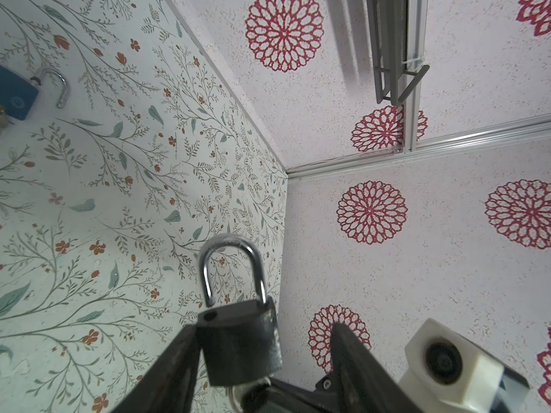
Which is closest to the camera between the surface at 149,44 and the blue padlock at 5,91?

blue padlock at 5,91

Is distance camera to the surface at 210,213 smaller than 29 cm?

no

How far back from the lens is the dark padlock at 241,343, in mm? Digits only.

87

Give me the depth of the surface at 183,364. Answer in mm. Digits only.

74

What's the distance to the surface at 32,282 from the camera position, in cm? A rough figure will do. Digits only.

22

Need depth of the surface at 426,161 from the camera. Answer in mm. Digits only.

729

